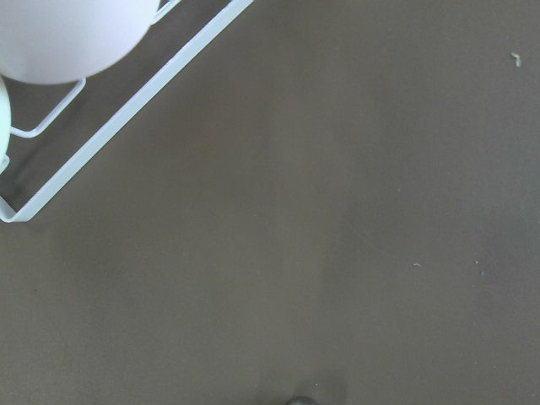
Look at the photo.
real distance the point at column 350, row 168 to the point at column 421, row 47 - 3 inches
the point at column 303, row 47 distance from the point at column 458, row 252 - 6 inches
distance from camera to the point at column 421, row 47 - 8 inches
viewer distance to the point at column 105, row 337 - 9 inches
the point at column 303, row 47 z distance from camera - 9 inches
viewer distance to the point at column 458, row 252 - 8 inches
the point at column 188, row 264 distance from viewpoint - 9 inches
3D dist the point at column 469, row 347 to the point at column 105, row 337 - 8 inches
